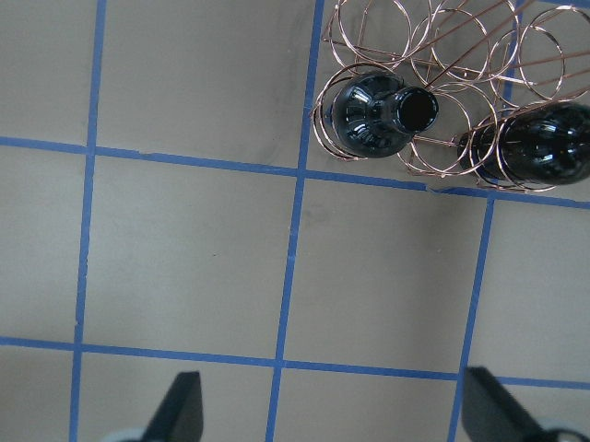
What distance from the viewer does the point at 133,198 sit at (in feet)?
1.63

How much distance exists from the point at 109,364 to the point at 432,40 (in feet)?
1.76

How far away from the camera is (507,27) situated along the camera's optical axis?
49.9 cm

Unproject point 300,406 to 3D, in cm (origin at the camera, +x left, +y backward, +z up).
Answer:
(-0.6, -54.2, -23.3)

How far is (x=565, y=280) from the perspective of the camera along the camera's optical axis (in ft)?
1.77

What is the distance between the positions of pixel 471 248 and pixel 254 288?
0.889 feet

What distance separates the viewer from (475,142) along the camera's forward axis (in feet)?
1.48

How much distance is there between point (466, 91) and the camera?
50.3 cm

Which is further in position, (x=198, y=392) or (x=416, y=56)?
(x=416, y=56)

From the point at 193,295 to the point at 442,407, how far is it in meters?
0.35

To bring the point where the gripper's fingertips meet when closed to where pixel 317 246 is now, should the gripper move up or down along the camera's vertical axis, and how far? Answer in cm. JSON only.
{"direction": "up", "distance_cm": 3.0}

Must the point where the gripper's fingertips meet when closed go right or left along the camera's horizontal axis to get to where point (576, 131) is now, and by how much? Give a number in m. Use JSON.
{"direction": "right", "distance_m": 0.208}

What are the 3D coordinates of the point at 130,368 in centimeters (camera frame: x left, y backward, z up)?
(20.2, -52.1, -17.8)

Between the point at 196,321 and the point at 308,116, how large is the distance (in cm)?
27.9

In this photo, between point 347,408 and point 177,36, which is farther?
point 347,408

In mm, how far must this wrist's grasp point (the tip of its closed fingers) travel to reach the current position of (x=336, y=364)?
397

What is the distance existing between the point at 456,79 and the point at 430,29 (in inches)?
2.55

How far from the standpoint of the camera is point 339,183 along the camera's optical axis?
0.51 meters

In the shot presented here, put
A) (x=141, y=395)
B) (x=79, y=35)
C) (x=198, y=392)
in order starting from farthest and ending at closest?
(x=141, y=395), (x=79, y=35), (x=198, y=392)

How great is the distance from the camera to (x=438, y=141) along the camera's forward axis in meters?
0.50

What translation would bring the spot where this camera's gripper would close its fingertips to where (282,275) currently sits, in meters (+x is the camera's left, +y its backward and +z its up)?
(0.029, -0.359, -0.006)

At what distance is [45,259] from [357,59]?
1.412ft

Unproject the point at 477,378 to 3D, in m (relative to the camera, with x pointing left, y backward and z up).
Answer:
(-0.057, -0.135, -0.049)

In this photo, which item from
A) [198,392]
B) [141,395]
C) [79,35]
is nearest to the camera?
[198,392]

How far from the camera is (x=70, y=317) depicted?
0.51m

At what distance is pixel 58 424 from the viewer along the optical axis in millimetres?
524
